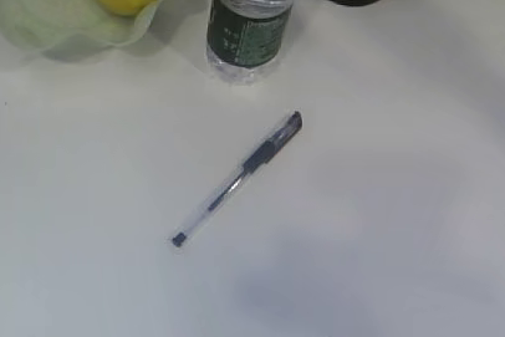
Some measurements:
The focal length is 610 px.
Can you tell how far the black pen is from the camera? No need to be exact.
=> About 19 inches.
